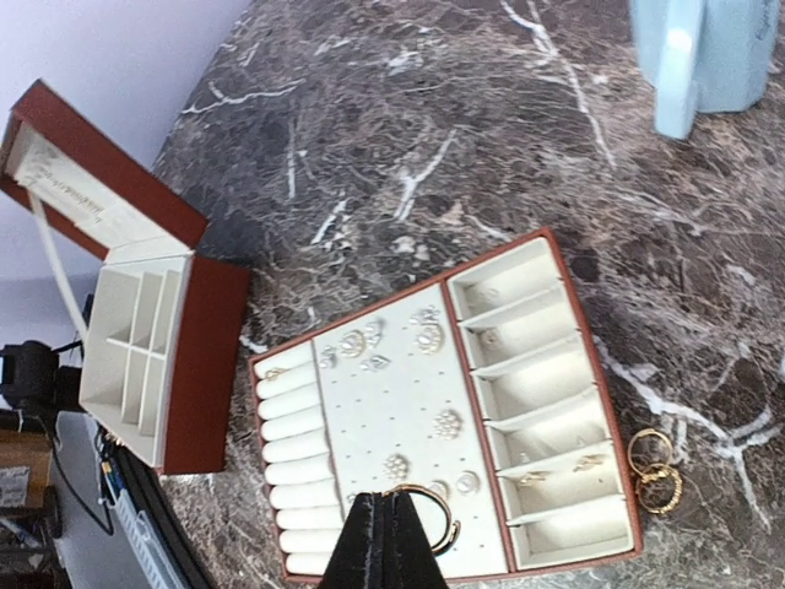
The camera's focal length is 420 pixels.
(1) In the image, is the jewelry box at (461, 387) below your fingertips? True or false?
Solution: False
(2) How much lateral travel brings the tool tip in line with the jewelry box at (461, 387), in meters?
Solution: Right: 0.038 m
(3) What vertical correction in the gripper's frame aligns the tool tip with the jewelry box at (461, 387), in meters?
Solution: Down: 0.036 m
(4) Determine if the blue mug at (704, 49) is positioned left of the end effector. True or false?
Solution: False
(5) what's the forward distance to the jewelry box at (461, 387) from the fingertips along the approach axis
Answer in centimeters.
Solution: 9.4 cm
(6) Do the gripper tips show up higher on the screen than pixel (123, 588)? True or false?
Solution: True
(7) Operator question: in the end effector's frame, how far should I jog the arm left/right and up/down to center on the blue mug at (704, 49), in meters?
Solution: Right: 0.139 m, up: 0.130 m
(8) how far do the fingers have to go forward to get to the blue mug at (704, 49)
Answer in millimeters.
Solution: 95 mm
